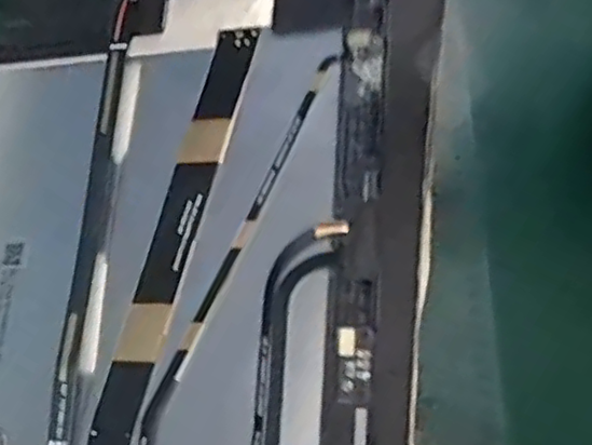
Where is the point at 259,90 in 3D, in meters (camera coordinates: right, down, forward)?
(-0.012, -0.042, 0.232)

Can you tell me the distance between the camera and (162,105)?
24.0 centimetres

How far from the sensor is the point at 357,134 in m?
0.217

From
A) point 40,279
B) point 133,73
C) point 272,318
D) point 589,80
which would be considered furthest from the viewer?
point 589,80

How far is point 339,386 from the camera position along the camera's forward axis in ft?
0.620

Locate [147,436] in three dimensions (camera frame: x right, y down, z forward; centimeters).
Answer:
(-4.2, 6.0, 19.3)

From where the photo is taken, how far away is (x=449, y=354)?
0.870 ft

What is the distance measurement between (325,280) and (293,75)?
2.74 inches

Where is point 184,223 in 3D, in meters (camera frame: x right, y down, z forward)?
(-0.035, 0.000, 0.219)

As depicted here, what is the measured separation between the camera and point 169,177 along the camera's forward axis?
0.740 feet

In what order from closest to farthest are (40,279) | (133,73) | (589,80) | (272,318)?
(272,318) < (40,279) < (133,73) < (589,80)

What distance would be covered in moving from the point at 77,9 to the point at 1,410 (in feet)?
0.476

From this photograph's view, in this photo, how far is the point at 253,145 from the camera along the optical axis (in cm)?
22.5

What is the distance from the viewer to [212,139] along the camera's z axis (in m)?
0.227

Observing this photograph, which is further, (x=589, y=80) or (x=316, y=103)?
(x=589, y=80)

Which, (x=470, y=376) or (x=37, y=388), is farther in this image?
(x=470, y=376)

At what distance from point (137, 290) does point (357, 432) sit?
0.260ft

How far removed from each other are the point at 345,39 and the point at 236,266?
0.080 meters

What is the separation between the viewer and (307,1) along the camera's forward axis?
239 mm

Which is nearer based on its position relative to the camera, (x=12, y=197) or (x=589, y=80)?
(x=12, y=197)

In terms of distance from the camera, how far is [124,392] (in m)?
0.202

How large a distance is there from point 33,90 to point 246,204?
0.317 feet
